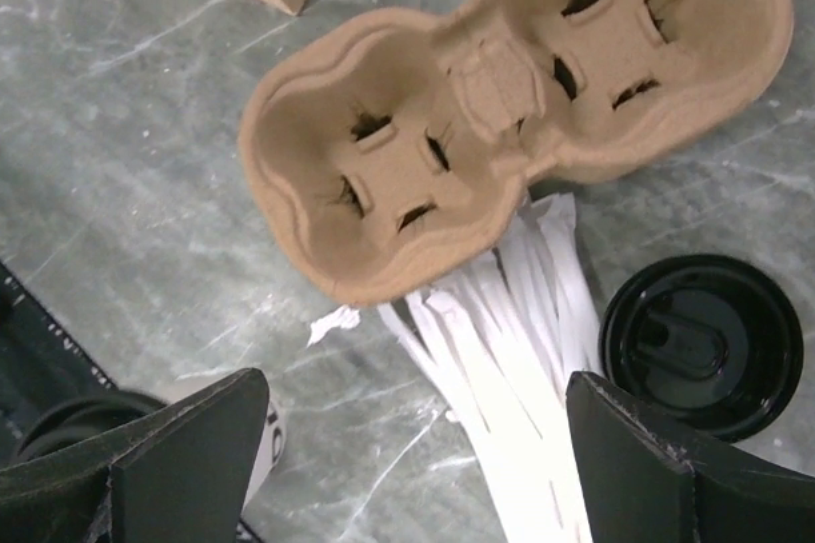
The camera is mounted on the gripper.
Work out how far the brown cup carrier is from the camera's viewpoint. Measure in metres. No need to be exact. 0.26
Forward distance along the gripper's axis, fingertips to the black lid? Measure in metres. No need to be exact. 0.09
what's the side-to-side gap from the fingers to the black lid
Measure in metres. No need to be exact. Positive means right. 0.13
